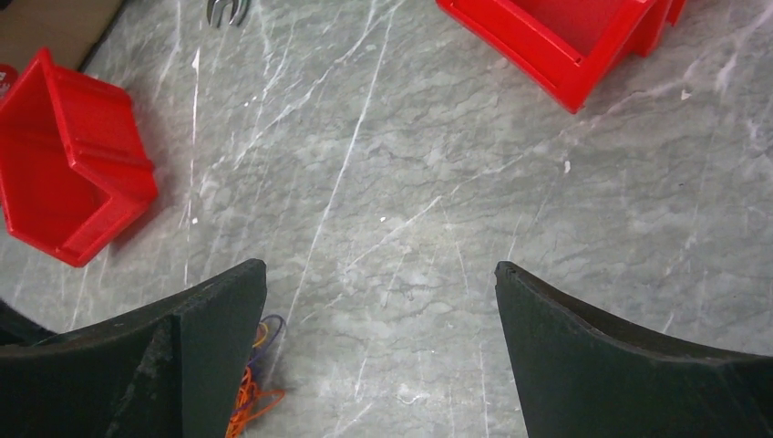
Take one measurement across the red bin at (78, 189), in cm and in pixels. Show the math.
Real span ~ 17.6 cm
Edges: (28, 242), (111, 85)
Apparent span = sqrt((111 - 28)**2 + (242 - 85)**2) = 178 px
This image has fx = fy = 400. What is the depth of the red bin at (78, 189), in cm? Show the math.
Distance = focal length * real span / apparent span = 400 * 17.6 / 178 = 39.6 cm
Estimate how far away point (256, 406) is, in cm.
32.8
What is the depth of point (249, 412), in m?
0.329
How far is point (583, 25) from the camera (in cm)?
24.4
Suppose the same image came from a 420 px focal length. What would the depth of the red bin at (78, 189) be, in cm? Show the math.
Distance = focal length * real span / apparent span = 420 * 17.6 / 178 = 41.5 cm
